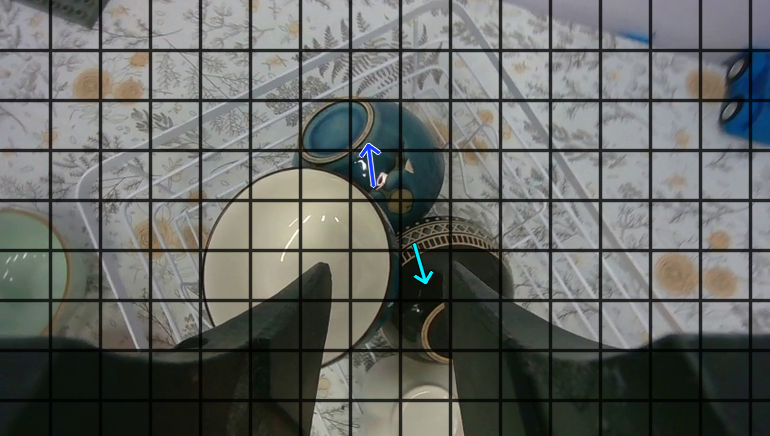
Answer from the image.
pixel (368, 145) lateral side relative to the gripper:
left
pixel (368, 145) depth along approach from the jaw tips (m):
0.12
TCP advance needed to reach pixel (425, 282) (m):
0.05
